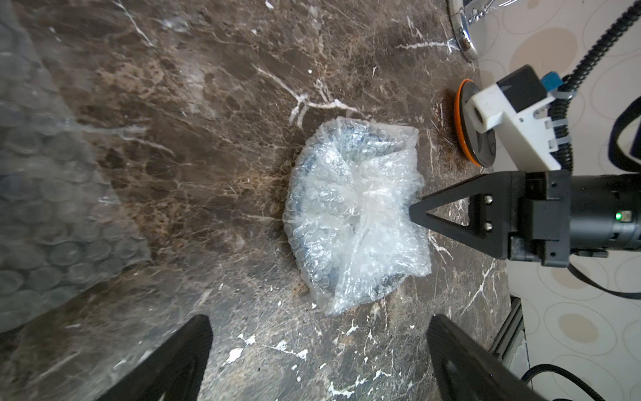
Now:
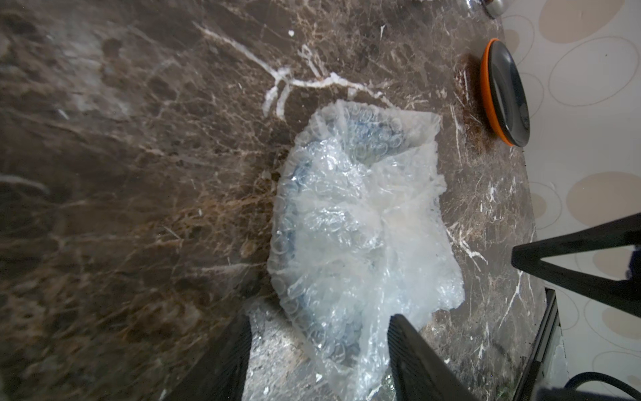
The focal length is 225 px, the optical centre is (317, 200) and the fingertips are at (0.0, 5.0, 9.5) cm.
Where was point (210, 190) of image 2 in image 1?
[255, 167]
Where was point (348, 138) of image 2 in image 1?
[345, 143]
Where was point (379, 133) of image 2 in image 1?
[368, 140]
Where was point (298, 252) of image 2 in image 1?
[302, 212]
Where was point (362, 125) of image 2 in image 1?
[356, 134]
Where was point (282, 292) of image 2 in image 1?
[289, 234]
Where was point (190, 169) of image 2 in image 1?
[245, 153]
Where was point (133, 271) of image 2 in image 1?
[211, 208]
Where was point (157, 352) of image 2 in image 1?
[220, 259]
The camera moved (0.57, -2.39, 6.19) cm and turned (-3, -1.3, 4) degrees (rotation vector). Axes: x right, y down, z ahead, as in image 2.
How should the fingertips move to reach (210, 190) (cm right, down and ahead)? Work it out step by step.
In image 1: (255, 167)
Lens distortion: small
Corrected for the turn = (255, 167) rotated by (3, 1.3, -4) degrees = (257, 159)
Shift in x = 257 - 210 = 47 px
Pixels from centre = 257 - 317 = -60 px
Depth = (focal length * move right - pixels from centre * move ahead) / shift = (225 * 0.57 - (-60) * 6.19) / 47 = (128.25 - (-371.4)) / 47 = 499.65 / 47 = 10.6 cm
Right of the camera = (x - centre x) * depth / focal length = (210 - 317) * 10.6 / 225 = -5.0 cm
Down from the camera = (y - centre y) * depth / focal length = (190 - 200) * 10.6 / 225 = -0.5 cm
Offset = (right, down, depth) - fingertips = (-5.0, -0.5, 10.6) - (0.0, 5.0, 9.5) = (-5.0, -5.5, 1.1) cm
Is that point where the fingertips would close? no
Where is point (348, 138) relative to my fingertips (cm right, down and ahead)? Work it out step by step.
In image 1: (345, 143)
Lens distortion: small, but non-square pixels can throw off triangulation
Depth: about 12.8 cm
Right of the camera: about 1.7 cm
Down from the camera: about -3.3 cm
Offset = (right, down, depth) - fingertips = (1.7, -3.3, 12.8) - (0.0, 5.0, 9.5) = (1.7, -8.3, 3.3) cm
Is that point where the fingertips would close? no
